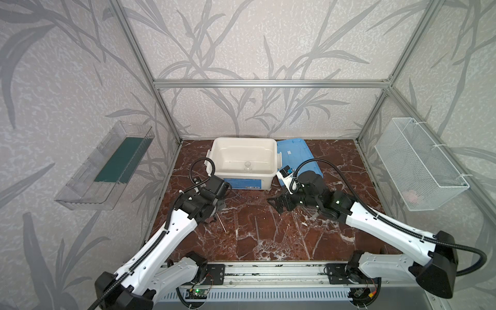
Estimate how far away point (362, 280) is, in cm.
67.6
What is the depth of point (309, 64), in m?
0.92
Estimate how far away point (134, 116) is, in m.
0.87
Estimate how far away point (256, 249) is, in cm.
81.7
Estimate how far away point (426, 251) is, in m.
0.41
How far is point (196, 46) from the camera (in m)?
0.85
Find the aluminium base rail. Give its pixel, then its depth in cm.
(311, 275), 78.6 cm
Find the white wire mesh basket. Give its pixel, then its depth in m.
(425, 177), 0.642 m
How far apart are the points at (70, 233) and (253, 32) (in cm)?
96.5
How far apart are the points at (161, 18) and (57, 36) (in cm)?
35.9
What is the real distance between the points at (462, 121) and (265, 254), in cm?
87.2
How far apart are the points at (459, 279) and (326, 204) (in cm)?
59.2
